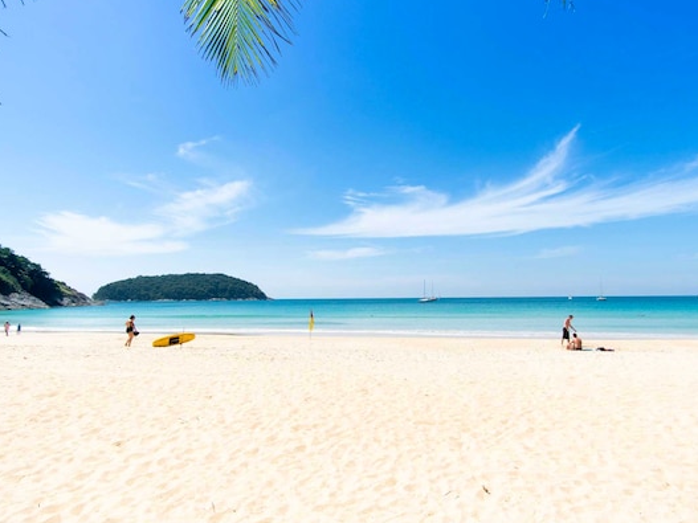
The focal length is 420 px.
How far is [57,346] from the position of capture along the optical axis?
71.6ft

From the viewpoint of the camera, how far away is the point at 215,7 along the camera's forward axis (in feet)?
7.58

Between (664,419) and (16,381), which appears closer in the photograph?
(664,419)

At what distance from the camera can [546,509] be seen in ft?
14.8

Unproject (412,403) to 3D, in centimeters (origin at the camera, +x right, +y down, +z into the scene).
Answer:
(135, 299, 880)

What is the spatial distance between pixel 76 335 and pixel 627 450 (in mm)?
36028

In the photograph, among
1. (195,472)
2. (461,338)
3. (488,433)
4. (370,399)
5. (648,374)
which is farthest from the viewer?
(461,338)

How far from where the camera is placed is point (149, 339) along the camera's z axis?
28.8 meters

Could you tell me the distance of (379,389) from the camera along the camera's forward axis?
1000cm

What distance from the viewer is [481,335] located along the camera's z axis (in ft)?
104

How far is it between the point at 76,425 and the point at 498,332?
102 feet

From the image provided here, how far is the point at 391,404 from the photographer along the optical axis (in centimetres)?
873

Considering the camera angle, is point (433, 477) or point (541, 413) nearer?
point (433, 477)

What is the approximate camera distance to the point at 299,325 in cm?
4818

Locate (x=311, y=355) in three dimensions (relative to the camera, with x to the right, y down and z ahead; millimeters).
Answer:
(-1508, 3910, 17471)

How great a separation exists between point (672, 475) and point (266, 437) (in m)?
5.68

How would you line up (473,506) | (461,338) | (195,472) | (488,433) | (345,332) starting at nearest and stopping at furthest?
(473,506), (195,472), (488,433), (461,338), (345,332)

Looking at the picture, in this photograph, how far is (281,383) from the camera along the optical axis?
427 inches

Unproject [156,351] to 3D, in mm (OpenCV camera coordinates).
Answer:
(-8411, 3981, 18848)

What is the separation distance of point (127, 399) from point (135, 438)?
2703mm

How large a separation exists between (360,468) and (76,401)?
6540 mm

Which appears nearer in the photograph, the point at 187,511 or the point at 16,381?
the point at 187,511

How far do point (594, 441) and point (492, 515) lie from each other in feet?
9.90
